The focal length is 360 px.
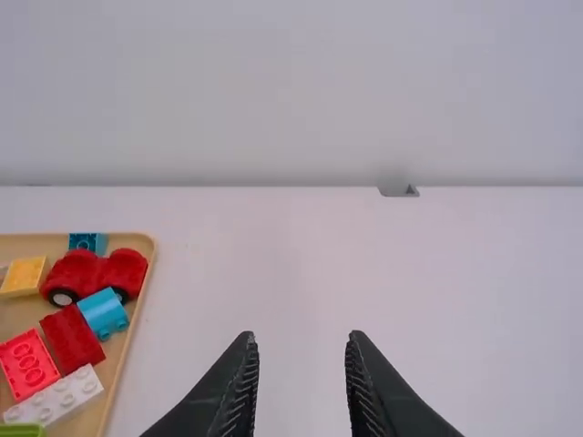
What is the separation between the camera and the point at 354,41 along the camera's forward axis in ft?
1.612

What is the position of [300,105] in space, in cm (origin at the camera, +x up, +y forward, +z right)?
(17.6, 53.6, 0.1)

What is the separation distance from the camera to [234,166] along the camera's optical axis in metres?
0.582

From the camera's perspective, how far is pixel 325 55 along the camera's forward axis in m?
0.499

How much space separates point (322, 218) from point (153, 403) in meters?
0.310

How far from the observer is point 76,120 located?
51.2cm

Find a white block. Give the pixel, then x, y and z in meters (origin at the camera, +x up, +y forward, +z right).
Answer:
(56, 399), at (-0.142, 0.282, -0.195)

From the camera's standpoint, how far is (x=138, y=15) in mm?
447

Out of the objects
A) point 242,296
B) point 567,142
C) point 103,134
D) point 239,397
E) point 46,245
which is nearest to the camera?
point 239,397

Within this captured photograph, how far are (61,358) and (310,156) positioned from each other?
0.426 metres

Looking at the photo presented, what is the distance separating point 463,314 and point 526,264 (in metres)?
0.147

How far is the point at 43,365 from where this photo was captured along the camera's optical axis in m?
0.303

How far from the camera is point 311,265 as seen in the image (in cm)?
43.4

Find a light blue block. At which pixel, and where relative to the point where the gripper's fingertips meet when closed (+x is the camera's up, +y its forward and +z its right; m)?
[104, 312], offset (-0.051, 0.235, -0.183)

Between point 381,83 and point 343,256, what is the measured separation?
271 millimetres

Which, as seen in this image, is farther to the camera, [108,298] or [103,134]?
[103,134]

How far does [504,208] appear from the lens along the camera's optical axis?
0.568 metres

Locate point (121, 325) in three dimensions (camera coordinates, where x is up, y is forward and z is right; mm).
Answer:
(-100, 341, -172)

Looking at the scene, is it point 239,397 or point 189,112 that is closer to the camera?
point 239,397
